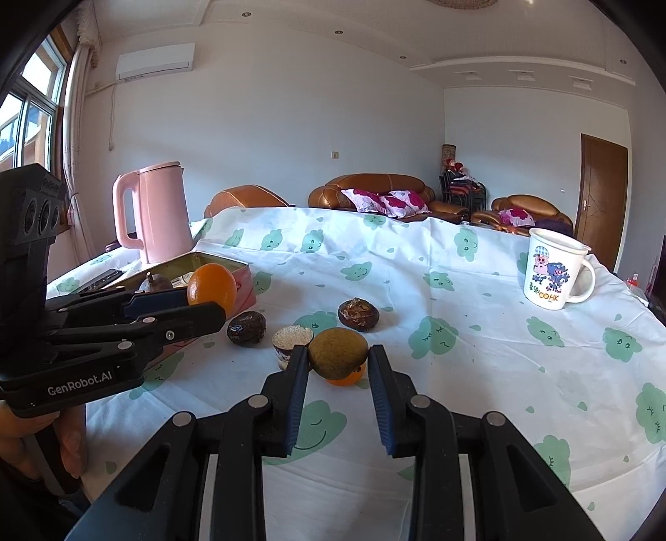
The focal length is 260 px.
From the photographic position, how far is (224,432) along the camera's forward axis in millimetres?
60

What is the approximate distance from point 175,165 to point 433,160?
14.643 feet

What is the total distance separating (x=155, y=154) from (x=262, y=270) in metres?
2.352

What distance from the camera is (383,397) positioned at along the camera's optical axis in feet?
0.280

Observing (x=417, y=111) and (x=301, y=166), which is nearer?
(x=301, y=166)

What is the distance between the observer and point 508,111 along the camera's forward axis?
2.719 metres

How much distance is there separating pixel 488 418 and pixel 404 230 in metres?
0.402

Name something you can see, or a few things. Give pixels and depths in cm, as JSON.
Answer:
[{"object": "pink kettle", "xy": [160, 212], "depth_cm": 43.4}, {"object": "white cartoon mug", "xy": [553, 268], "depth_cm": 24.3}, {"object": "brownish-yellow fruit", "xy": [338, 353], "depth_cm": 11.3}]

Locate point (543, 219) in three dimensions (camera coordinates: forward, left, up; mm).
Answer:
(2516, -2799, 908)

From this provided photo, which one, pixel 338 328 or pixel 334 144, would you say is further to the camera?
pixel 334 144

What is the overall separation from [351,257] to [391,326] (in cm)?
20.8

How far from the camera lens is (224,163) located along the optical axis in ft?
7.026

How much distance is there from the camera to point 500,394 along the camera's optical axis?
15.8cm

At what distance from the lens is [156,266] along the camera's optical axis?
0.995 ft

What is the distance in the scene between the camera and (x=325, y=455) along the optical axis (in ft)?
0.425

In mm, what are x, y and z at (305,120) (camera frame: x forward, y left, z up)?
(2451, 349, 1893)

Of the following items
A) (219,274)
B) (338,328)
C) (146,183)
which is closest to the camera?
(338,328)

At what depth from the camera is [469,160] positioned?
12.021ft
